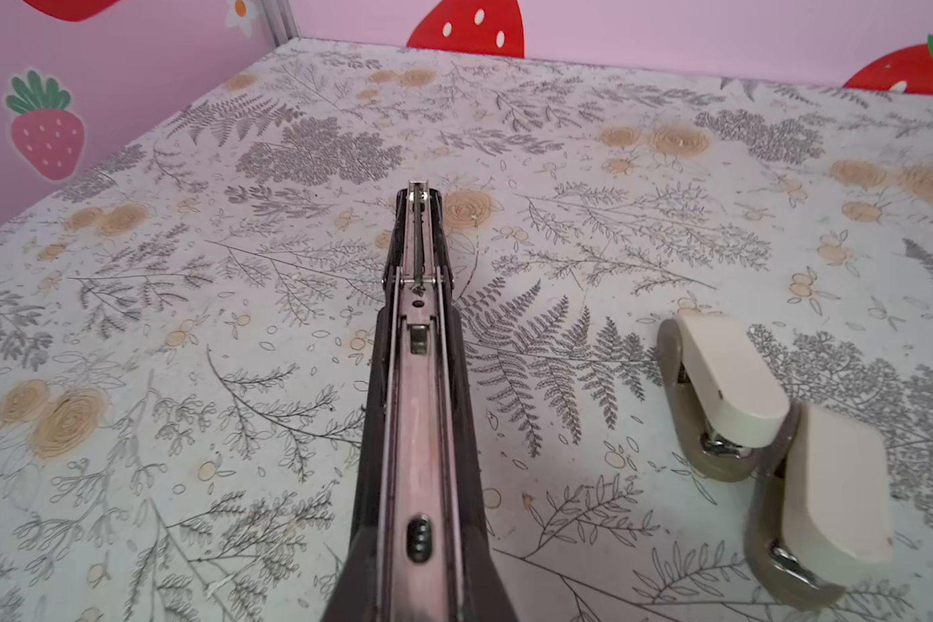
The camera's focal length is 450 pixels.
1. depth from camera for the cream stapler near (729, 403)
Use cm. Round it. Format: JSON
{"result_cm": 16}
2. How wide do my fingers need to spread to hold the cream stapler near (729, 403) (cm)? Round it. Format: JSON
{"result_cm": 4}
